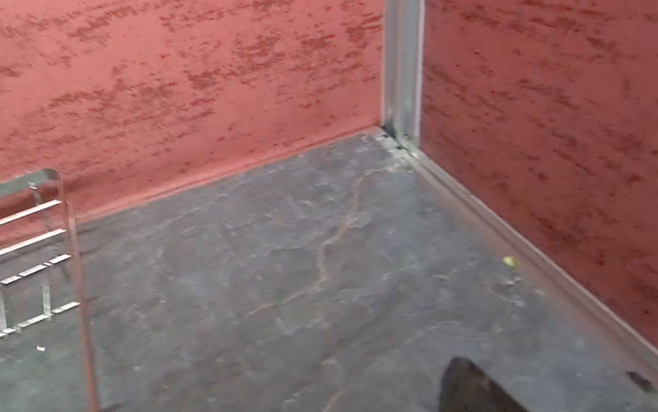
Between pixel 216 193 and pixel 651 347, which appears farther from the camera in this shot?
pixel 216 193

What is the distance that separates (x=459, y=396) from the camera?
0.321 ft

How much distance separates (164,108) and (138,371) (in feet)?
0.860

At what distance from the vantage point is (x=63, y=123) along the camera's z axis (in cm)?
45.8

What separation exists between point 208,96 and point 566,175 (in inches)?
13.89

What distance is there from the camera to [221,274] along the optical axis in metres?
0.452

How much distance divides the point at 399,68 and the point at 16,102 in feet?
1.479

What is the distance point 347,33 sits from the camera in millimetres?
568

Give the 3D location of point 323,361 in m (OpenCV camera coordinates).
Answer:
(-0.010, 0.108, 0.393)

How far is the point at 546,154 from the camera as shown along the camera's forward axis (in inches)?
19.28

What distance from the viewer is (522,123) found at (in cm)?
50.0

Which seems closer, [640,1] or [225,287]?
[640,1]

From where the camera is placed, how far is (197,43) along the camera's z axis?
0.481 m

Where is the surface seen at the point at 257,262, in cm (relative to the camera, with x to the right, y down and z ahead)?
(-7.2, 4.9, 46.5)

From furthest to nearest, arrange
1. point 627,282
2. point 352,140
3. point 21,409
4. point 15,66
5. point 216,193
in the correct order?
point 352,140
point 216,193
point 627,282
point 15,66
point 21,409

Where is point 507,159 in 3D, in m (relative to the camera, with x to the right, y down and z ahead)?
(0.172, -0.050, 0.538)

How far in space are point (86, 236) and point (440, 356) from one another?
36.0 centimetres

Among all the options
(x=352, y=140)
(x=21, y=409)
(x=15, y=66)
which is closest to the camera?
(x=21, y=409)

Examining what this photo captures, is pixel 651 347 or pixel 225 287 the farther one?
pixel 651 347

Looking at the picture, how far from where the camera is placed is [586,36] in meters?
0.408

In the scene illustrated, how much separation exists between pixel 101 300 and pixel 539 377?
13.92 inches

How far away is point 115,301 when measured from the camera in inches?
16.87

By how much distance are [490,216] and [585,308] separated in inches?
4.77
